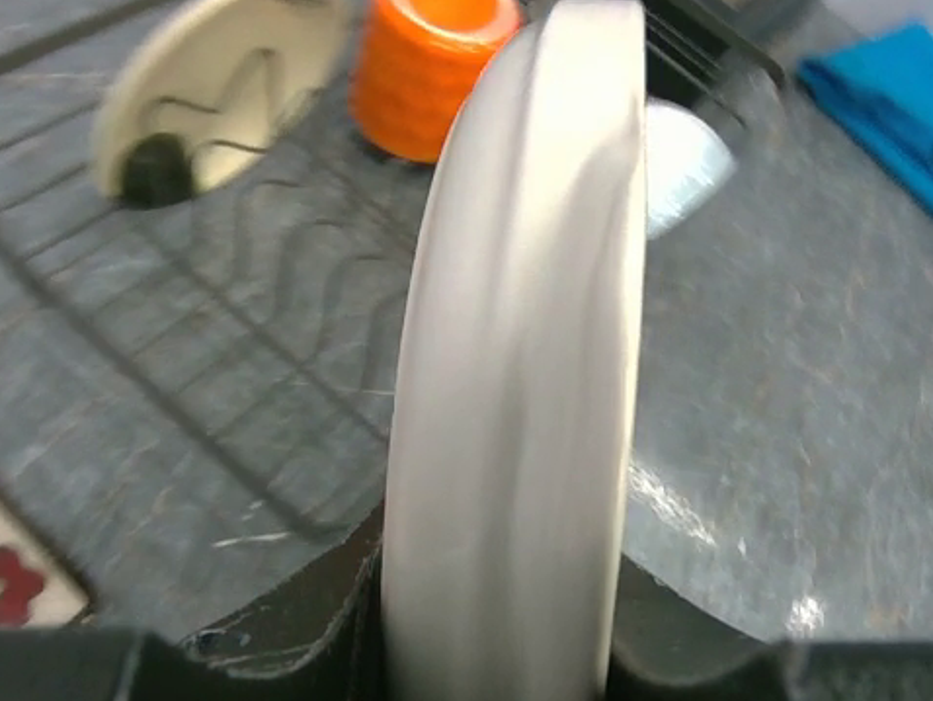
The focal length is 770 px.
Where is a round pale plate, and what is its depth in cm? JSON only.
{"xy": [522, 327], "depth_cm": 7.5}
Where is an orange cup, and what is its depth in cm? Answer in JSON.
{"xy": [444, 14], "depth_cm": 41.7}
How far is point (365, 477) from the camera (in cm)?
39.5
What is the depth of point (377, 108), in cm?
44.8
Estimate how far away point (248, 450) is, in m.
0.39
